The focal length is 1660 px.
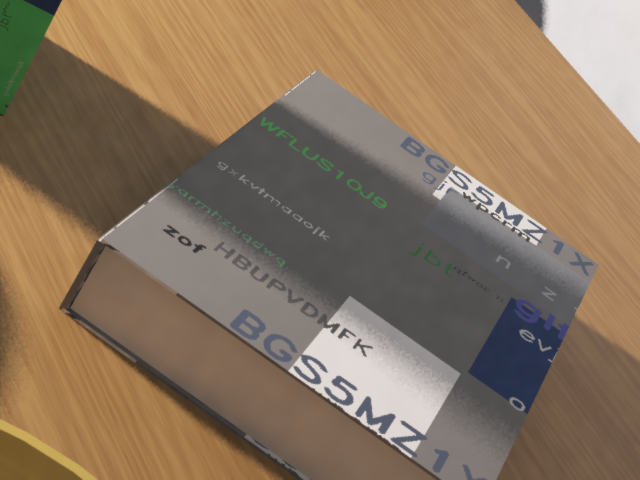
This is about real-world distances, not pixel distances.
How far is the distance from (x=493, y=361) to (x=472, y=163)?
197 millimetres

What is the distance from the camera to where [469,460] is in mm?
465

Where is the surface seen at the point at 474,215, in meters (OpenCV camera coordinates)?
(0.055, -0.009, 0.594)

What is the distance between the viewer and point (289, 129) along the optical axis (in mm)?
572

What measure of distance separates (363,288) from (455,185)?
0.351 ft

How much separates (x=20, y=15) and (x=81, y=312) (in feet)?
0.345

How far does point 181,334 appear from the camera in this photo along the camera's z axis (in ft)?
1.520

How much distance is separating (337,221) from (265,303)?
0.228 ft

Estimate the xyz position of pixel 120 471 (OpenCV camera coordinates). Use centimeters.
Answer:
(-5.1, 6.0, 42.9)

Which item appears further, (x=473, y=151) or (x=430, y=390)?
(x=473, y=151)

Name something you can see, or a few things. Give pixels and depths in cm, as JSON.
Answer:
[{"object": "book", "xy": [339, 296], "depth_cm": 50.0}]

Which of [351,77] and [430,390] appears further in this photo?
[351,77]

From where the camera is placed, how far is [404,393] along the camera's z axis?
1.559 ft

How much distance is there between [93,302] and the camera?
0.469m

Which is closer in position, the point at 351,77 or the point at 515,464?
the point at 515,464

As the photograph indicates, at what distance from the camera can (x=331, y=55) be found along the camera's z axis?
71.5cm

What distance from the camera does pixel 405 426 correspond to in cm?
46.2

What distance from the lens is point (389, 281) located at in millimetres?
523
